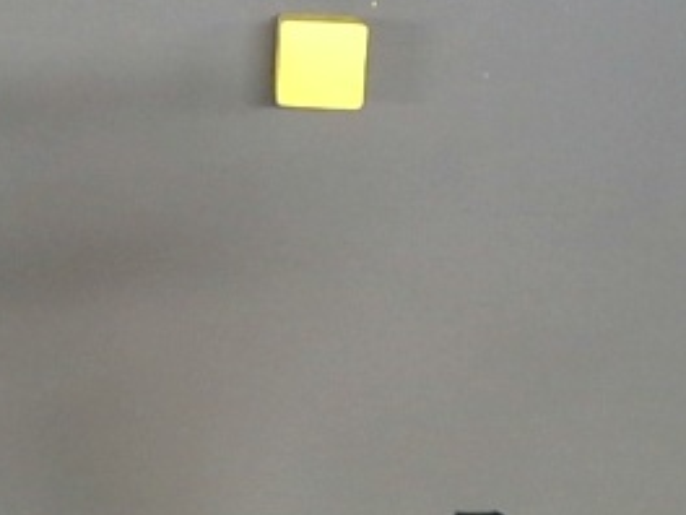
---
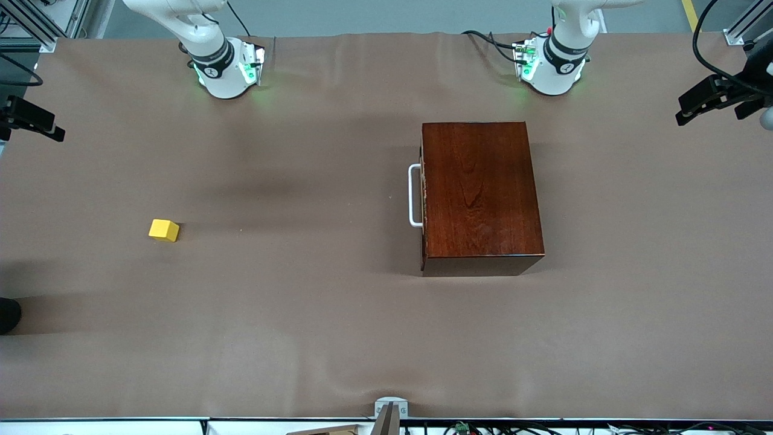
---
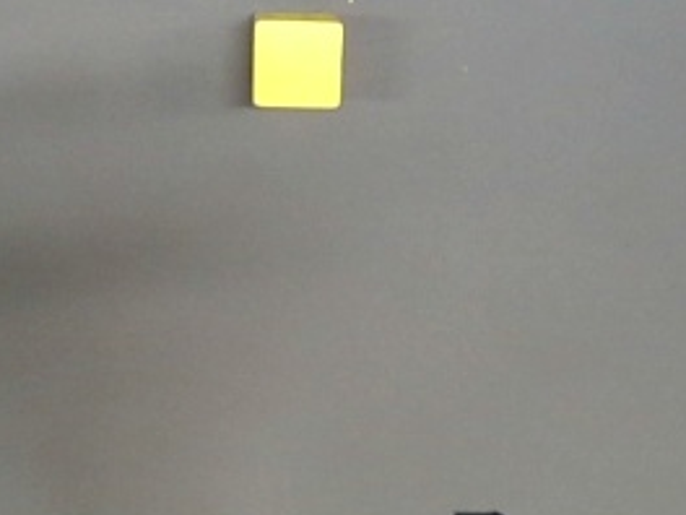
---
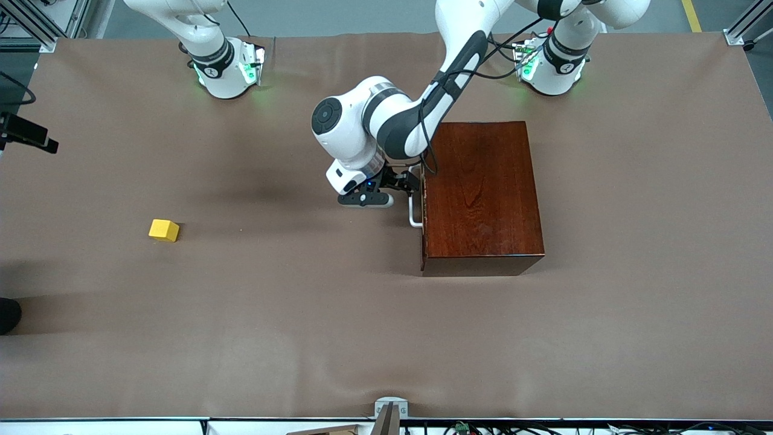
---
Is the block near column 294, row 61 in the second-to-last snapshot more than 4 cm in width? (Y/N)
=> Y
